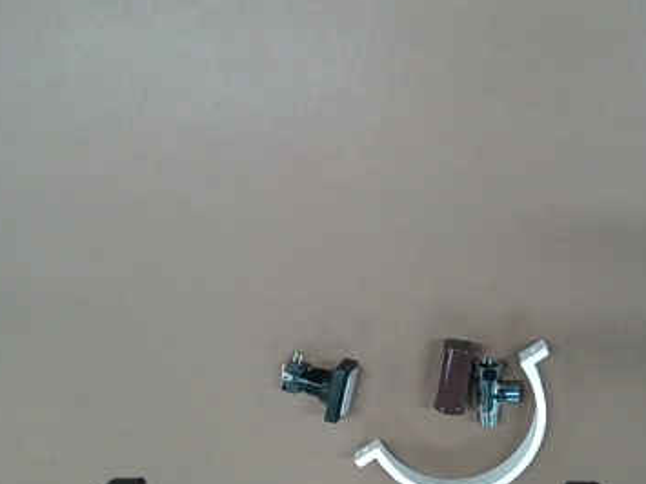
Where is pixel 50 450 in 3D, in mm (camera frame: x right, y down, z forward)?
(-256, 197, 692)

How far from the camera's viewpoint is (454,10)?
0.569 metres

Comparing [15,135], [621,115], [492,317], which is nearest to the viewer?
[621,115]

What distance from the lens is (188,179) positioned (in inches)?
24.73

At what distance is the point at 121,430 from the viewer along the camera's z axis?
67.8 cm

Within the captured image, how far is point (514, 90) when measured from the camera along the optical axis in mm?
572

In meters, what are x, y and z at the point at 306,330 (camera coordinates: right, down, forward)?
(-0.013, 0.079, 0.634)

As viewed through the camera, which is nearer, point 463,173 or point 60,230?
point 463,173

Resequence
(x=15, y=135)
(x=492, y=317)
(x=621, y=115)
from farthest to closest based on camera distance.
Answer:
(x=15, y=135) → (x=492, y=317) → (x=621, y=115)

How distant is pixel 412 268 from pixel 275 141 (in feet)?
0.524

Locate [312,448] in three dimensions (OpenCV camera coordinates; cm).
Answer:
(-0.9, 19.0, 65.1)

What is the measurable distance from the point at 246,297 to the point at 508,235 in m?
0.236

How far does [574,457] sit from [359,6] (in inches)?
17.19

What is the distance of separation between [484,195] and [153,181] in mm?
287

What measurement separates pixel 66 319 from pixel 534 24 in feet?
1.591

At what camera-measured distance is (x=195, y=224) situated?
634 millimetres

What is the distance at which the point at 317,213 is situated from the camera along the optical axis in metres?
0.615

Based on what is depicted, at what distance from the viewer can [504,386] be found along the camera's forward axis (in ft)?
1.958

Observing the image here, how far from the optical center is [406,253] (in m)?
0.608

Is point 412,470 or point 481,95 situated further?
point 412,470

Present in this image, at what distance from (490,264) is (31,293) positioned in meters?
0.414

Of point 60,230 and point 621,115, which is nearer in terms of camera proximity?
point 621,115

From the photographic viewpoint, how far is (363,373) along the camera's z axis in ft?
2.075
